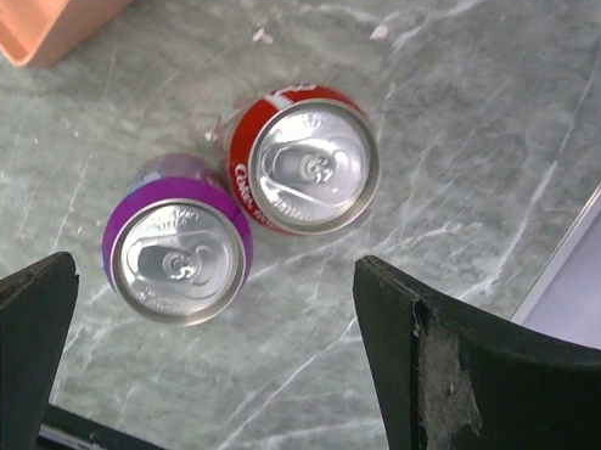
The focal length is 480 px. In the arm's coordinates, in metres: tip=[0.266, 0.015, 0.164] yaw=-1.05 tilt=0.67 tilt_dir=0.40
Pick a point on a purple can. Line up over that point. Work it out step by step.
Purple can: at (177, 242)
Spot straight below the gripper: (215, 223)
Error right in the picture ≈ -0.016 m
Error up in the picture ≈ -0.007 m
Picture right, in the arm's axes = (cos(yaw), sin(yaw)) = (cos(-1.05), sin(-1.05)) = (0.498, -0.867)
Picture up, in the arm's axes = (-sin(yaw), cos(yaw)) = (0.867, 0.498)
Move = error right × picture right + error up × picture up = -0.016 × (0.498, -0.867) + (-0.007) × (0.867, 0.498) = (-0.014, 0.010) m
New position = tip + move = (0.266, 0.015) + (-0.014, 0.010) = (0.252, 0.025) m
Length of the move = √((-0.014)² + 0.010²) = 0.017 m
Lined up already (within 0.02 m)? 0.017 < 0.02, so yes
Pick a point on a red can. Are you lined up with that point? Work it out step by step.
Red can: at (301, 163)
Spot straight below the gripper: (215, 223)
Error right in the picture ≈ 0.033 m
Error up in the picture ≈ 0.024 m
Picture right, in the arm's axes = (cos(yaw), sin(yaw)) = (cos(-1.05), sin(-1.05)) = (0.498, -0.867)
Picture up, in the arm's axes = (-sin(yaw), cos(yaw)) = (0.867, 0.498)
Move = error right × picture right + error up × picture up = 0.033 × (0.498, -0.867) + 0.024 × (0.867, 0.498) = (0.037, -0.017) m
New position = tip + move = (0.266, 0.015) + (0.037, -0.017) = (0.303, -0.002) m
Length of the move = √(0.037² + (-0.017)²) = 0.041 m
Lined up (within 0.02 m)? 0.041 ≥ 0.02, so no
